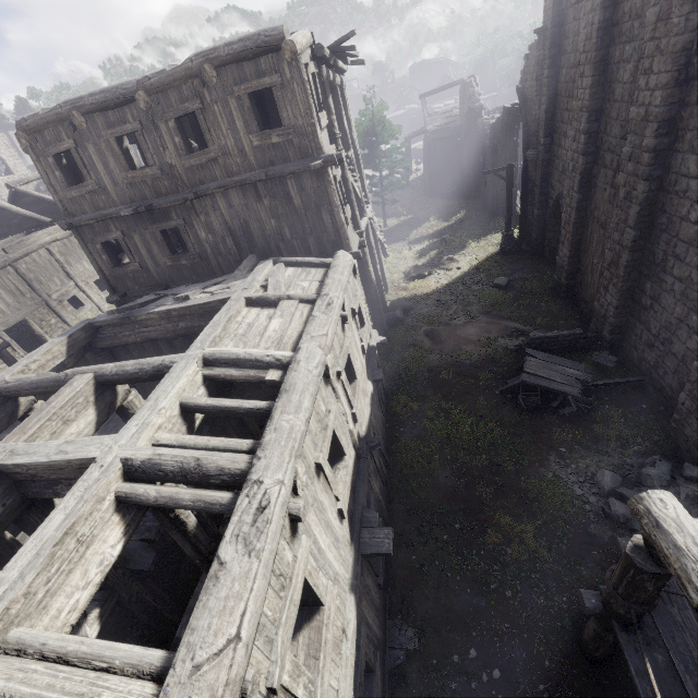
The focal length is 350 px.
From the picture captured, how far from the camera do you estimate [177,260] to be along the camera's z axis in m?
12.2

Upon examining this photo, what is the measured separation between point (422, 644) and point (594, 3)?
1808cm

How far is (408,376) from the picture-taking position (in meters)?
13.4

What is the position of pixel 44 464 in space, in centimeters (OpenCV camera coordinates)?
(-412, 155, 471)

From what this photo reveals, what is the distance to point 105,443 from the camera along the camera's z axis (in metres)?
4.71

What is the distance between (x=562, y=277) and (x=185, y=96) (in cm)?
1586

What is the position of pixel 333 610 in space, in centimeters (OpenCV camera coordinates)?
(-21, 343, 458)

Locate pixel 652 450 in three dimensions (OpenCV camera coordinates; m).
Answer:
(7.98, 2.68, 9.16)

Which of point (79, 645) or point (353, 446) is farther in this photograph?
point (353, 446)

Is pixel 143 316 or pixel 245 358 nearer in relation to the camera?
pixel 245 358

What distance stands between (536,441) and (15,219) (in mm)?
31446

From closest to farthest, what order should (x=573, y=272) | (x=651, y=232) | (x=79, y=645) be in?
1. (x=79, y=645)
2. (x=651, y=232)
3. (x=573, y=272)

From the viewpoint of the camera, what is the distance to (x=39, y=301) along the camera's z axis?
1998 centimetres

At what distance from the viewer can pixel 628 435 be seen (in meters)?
9.83

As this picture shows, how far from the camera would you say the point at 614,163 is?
37.3ft

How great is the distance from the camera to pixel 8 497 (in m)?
4.95

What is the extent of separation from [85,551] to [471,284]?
18.6 metres

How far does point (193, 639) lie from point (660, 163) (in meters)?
13.3

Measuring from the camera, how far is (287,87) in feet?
30.0

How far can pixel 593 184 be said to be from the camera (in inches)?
508

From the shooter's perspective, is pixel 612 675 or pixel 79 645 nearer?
pixel 79 645

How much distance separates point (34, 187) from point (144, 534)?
58.4 meters

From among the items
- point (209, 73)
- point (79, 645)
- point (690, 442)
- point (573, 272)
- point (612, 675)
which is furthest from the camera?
point (573, 272)
